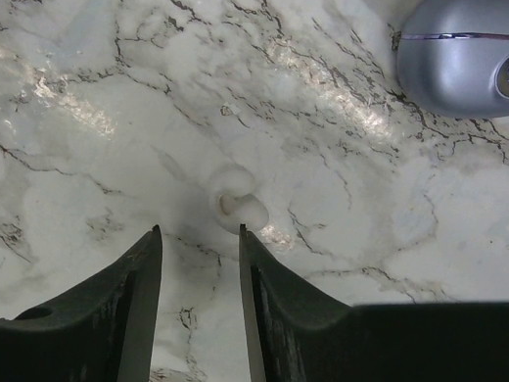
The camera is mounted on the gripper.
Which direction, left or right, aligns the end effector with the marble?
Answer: Left.
